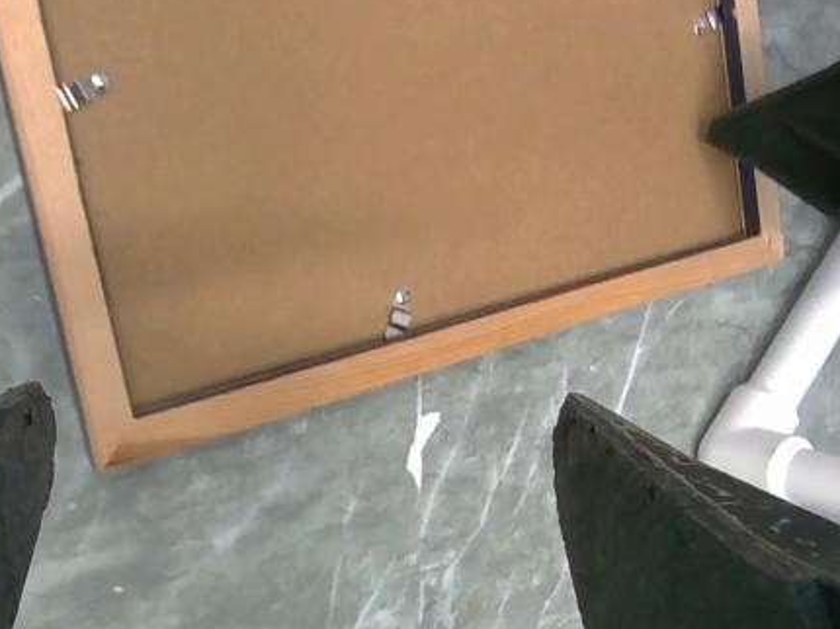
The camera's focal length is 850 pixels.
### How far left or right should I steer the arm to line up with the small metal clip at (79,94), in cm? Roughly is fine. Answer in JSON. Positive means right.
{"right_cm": -8}

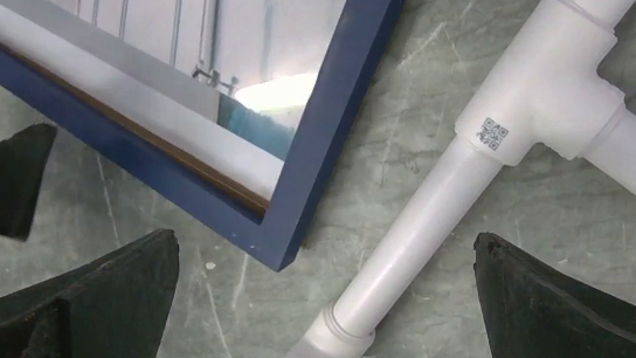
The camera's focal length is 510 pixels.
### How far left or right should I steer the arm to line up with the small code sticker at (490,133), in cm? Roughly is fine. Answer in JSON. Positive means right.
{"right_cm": 7}

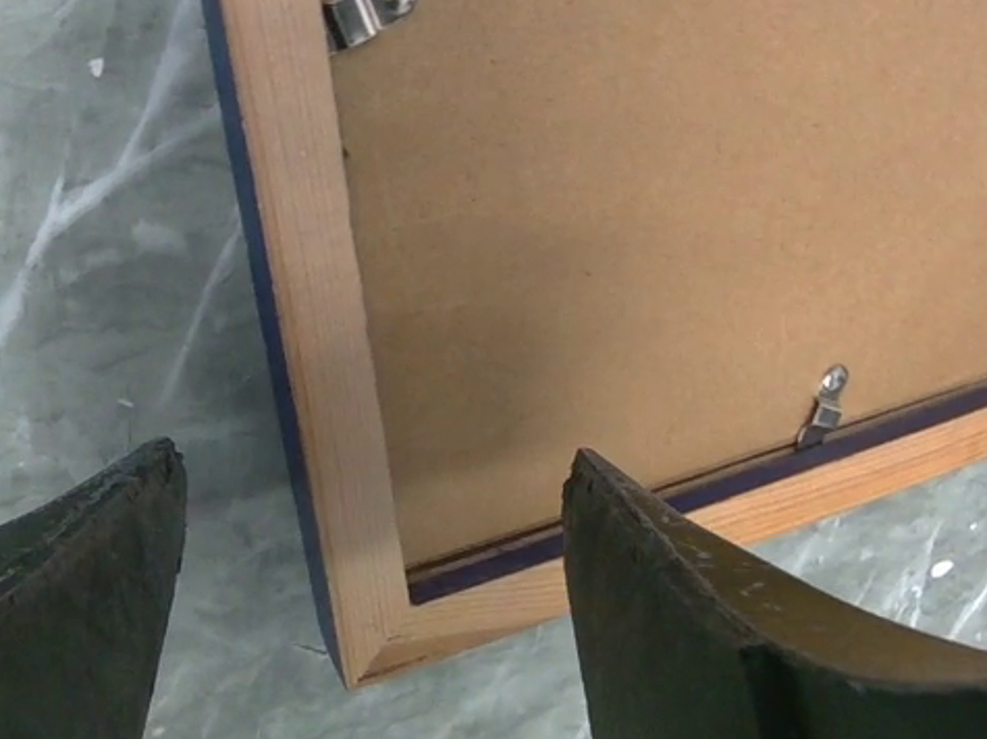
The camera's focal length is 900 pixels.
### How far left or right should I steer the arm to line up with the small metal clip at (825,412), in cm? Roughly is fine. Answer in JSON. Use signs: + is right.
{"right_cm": 10}

